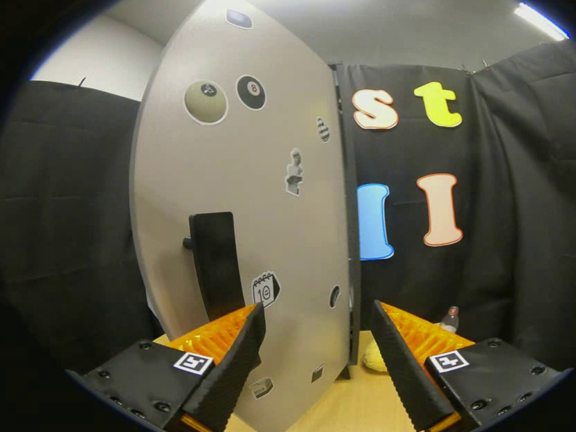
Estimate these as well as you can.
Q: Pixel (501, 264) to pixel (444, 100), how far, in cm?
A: approximately 89.0 cm
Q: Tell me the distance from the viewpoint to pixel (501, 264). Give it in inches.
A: approximately 24.1 in
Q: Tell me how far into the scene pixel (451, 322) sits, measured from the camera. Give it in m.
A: approximately 0.461 m
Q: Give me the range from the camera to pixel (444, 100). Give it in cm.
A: approximately 72.9 cm
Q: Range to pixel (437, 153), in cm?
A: approximately 74.4 cm
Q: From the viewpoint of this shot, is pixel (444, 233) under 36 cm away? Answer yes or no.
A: no
